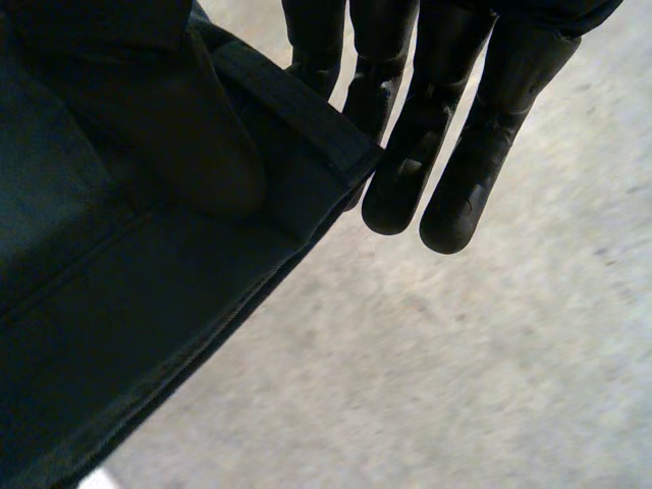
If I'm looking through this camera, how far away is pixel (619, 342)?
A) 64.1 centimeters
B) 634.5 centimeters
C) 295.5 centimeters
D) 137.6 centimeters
A)

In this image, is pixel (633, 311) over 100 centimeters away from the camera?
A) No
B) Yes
A)

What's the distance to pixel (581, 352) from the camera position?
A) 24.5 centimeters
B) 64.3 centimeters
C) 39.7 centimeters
B)

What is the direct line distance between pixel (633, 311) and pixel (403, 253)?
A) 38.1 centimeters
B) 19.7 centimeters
A)

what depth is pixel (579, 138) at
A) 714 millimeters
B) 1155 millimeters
A)

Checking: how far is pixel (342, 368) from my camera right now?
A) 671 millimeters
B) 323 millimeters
A)

